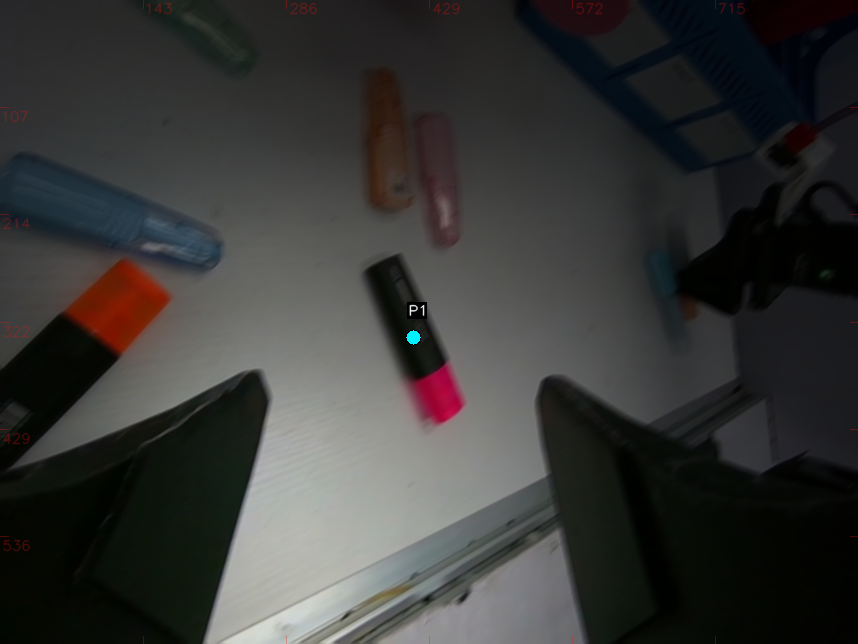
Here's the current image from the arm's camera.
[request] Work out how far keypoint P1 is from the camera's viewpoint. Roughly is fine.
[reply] approximately 31 cm
